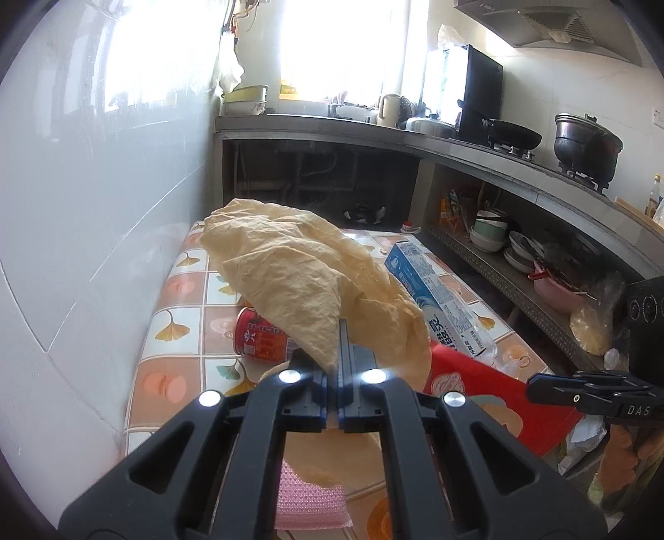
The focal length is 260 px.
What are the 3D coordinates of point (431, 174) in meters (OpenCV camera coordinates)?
(0.482, -0.442, 1.117)

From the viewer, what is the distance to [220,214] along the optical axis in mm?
155

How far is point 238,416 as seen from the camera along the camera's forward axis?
6.5 centimetres

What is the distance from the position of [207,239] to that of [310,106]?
1.762 m

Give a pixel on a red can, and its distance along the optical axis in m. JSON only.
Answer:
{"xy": [259, 337], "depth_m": 0.259}

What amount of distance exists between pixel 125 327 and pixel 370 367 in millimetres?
338

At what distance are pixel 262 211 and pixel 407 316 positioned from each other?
11.4 cm

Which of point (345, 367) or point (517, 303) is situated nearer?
point (345, 367)

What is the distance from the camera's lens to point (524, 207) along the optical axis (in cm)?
107.0

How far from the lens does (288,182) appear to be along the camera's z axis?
1601mm

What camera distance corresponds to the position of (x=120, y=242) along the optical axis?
260 mm

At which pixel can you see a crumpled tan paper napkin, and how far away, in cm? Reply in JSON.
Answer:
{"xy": [299, 274], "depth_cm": 11.6}

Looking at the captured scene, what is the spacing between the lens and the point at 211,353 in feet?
0.943

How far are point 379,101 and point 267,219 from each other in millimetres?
1827

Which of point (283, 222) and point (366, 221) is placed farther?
point (366, 221)

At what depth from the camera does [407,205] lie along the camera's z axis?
141.9 cm

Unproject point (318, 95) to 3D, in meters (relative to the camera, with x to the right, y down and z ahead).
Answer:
(-0.098, -1.223, 1.543)

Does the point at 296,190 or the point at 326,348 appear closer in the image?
the point at 326,348

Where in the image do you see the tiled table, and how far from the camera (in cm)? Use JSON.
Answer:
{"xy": [182, 374], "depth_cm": 24.6}

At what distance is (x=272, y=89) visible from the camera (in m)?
1.410

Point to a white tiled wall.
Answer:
(83,207)
